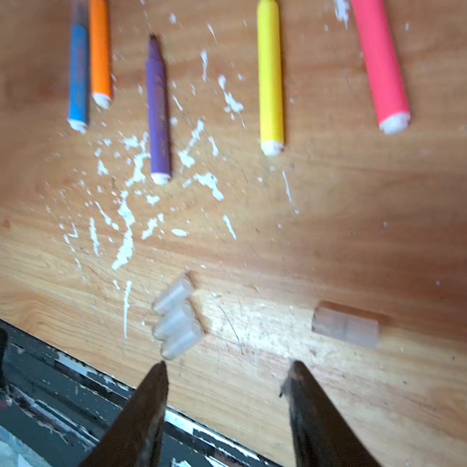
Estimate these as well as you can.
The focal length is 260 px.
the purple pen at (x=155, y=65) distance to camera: 0.22 m
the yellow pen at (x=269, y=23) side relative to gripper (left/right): right
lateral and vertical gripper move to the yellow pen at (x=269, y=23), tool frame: 0.03 m right and 0.12 m up
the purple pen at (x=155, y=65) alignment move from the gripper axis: 0.06 m left and 0.10 m up
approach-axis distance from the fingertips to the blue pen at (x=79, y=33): 0.26 m
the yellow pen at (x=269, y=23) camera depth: 0.18 m
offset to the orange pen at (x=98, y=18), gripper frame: 0.12 m left, 0.14 m up and 0.25 m forward
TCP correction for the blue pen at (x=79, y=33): 0.15 m left and 0.13 m up
